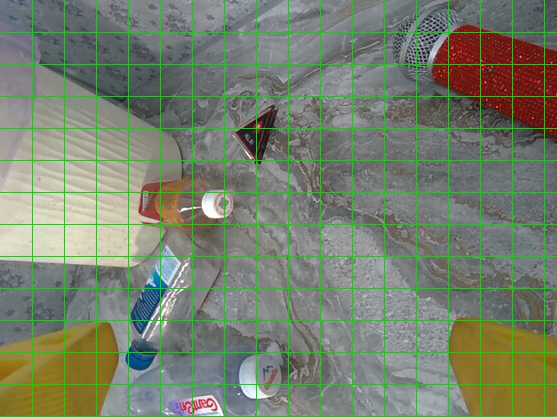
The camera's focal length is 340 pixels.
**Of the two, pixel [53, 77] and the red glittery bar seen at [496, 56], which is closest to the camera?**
The red glittery bar seen at [496, 56].

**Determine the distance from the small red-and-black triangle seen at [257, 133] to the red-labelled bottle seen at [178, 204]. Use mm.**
Around 116 millimetres.

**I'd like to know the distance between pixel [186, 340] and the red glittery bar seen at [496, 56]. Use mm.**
Around 382 millimetres.

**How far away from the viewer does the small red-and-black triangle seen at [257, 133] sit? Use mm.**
Around 380 millimetres.

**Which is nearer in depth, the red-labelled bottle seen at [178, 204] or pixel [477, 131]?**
Pixel [477, 131].

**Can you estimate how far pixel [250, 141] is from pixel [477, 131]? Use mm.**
Around 228 millimetres.

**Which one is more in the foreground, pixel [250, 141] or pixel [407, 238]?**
Pixel [407, 238].

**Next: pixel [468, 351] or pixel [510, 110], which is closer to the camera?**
Pixel [468, 351].

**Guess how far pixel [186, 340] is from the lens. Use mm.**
Around 384 millimetres.

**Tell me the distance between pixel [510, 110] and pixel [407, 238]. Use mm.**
Around 103 millimetres.

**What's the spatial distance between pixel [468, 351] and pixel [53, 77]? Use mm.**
Around 458 millimetres.

